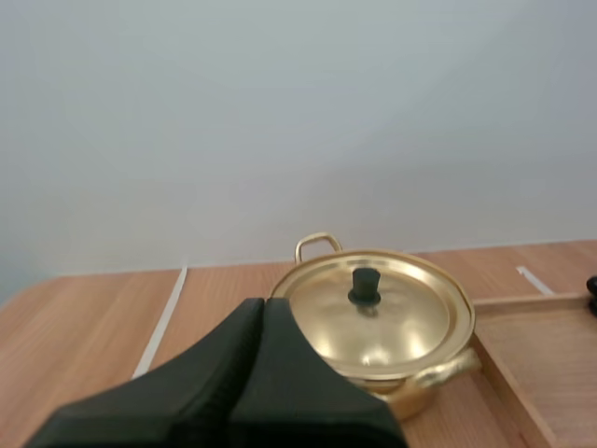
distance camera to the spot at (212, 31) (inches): 15.6
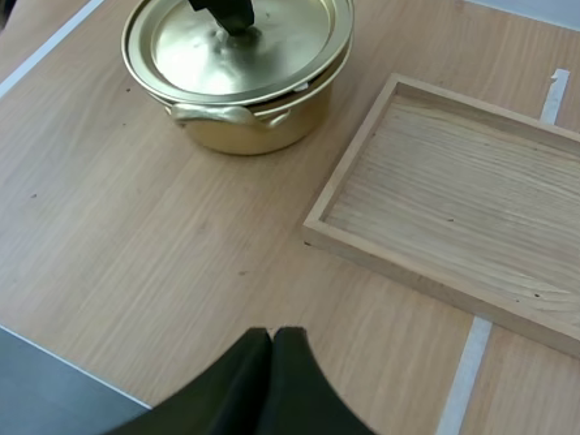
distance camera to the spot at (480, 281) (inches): 12.9
